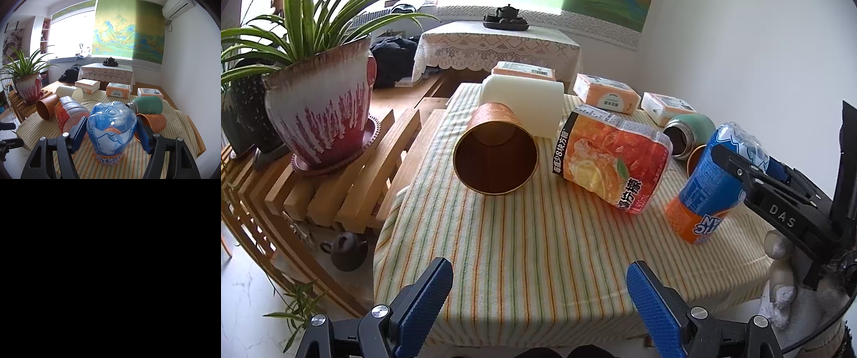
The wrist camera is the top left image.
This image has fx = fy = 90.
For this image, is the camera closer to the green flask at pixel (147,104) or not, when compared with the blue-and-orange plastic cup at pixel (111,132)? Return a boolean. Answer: False
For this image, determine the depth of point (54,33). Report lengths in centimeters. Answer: 177.7cm
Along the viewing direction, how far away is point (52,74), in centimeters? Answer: 205.0cm
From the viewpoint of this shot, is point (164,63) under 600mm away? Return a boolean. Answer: False
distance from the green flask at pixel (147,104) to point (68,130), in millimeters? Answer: 215mm
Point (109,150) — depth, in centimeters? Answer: 8.6cm
